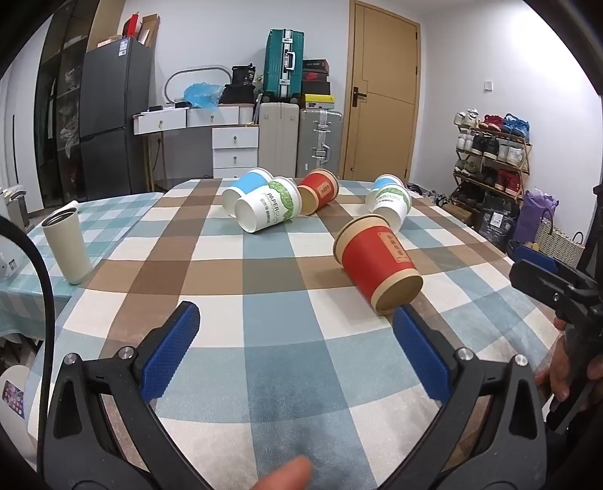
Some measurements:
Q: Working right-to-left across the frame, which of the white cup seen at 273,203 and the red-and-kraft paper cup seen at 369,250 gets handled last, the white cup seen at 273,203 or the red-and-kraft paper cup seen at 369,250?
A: the white cup
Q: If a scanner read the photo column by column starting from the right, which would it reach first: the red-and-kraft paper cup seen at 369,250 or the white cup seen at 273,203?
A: the red-and-kraft paper cup
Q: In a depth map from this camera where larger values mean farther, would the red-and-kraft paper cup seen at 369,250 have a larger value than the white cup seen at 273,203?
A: no
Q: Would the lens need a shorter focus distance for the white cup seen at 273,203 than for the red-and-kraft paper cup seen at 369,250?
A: no
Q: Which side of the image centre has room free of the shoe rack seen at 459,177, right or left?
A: left
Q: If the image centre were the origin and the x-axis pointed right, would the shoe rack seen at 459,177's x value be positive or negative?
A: positive
